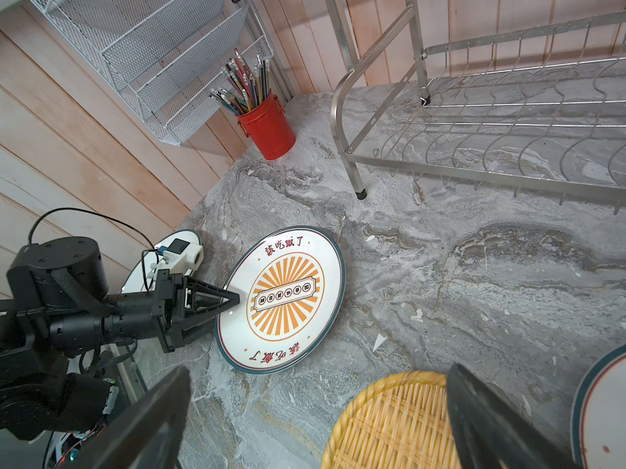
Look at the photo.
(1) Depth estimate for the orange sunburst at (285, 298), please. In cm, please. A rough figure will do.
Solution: 37
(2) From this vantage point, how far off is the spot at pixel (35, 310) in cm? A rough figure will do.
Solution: 28
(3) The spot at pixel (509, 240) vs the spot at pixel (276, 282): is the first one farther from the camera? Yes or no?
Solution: No.
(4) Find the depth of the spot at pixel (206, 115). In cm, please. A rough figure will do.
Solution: 57
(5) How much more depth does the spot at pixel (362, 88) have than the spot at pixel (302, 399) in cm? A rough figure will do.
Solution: 35
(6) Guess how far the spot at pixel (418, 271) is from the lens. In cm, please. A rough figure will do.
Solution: 31
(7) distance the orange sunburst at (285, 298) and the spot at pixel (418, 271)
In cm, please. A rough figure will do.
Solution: 18
